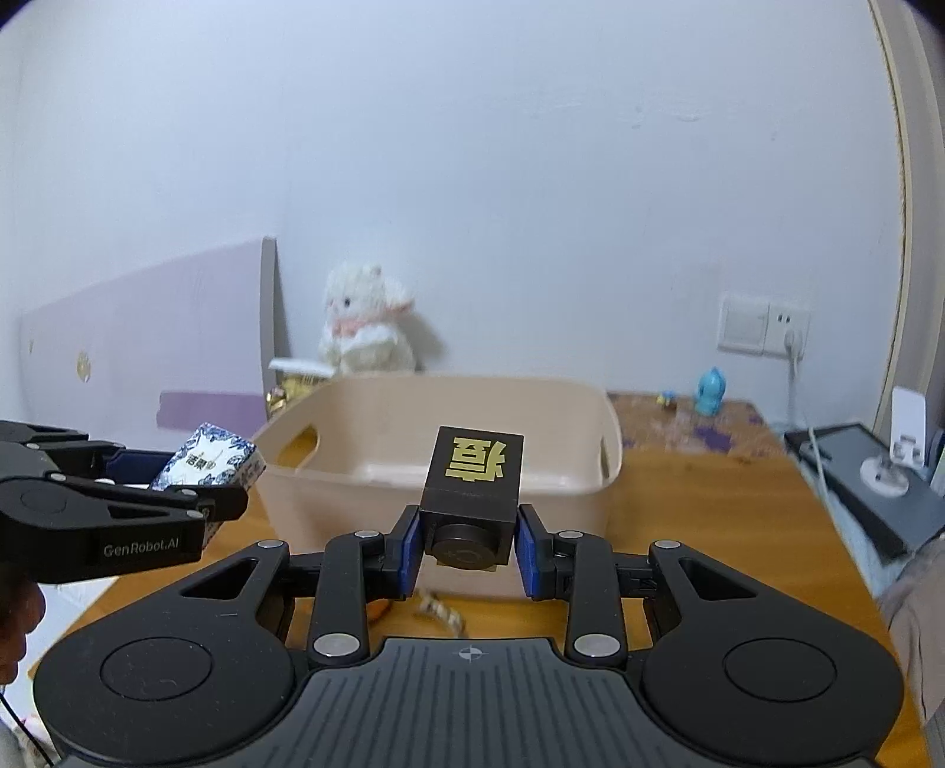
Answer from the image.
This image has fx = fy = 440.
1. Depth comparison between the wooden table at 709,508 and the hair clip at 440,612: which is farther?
the wooden table
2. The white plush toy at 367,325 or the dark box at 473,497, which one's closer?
the dark box
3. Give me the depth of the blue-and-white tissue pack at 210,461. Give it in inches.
around 8.1 inches
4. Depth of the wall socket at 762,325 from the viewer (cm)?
around 60.3 centimetres
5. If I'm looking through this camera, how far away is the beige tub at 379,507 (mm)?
around 289 millimetres
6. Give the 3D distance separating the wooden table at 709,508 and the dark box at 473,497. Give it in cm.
around 38.8 centimetres
